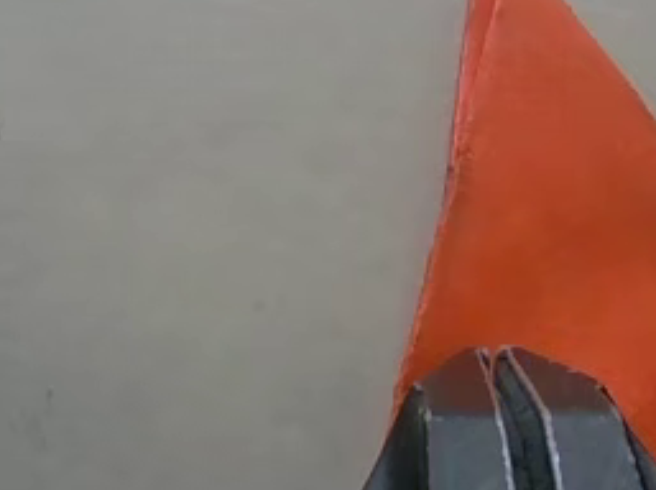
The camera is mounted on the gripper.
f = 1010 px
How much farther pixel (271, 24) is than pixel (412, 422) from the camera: 5.8 cm.
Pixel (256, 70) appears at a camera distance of 13.2 cm.
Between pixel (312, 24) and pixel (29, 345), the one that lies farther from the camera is pixel (312, 24).
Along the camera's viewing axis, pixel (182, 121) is 12.3 cm out.
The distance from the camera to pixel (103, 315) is 10.5 cm.
